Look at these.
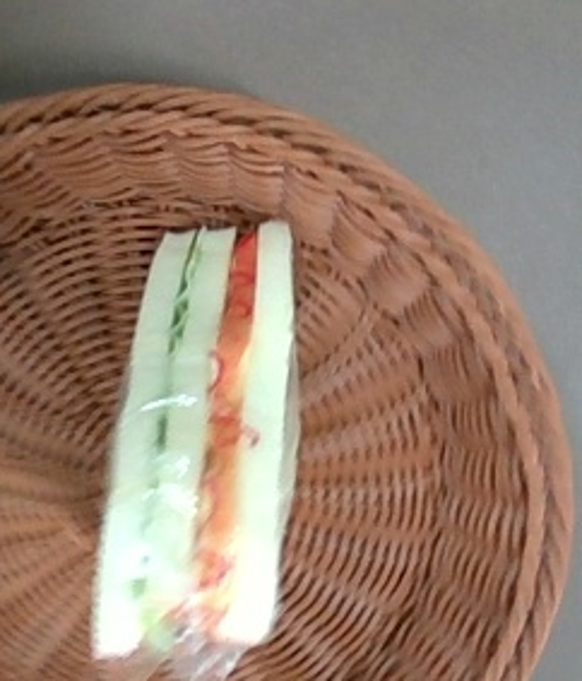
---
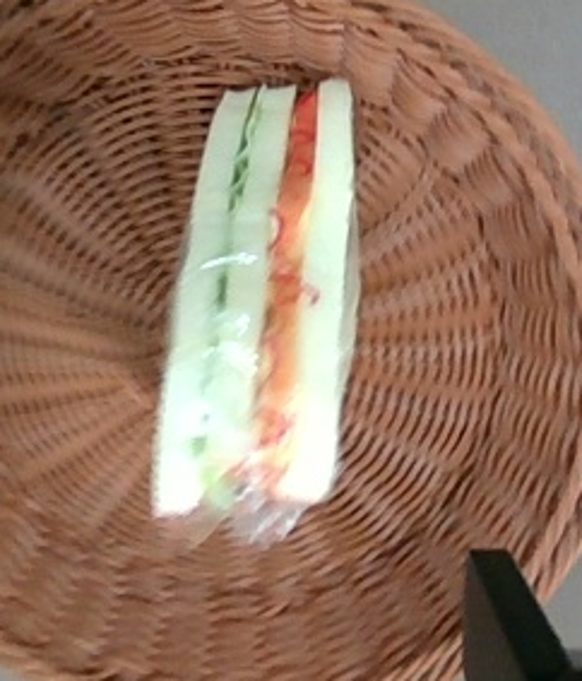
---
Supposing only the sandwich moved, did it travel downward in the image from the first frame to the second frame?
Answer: no
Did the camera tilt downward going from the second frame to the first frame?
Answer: no
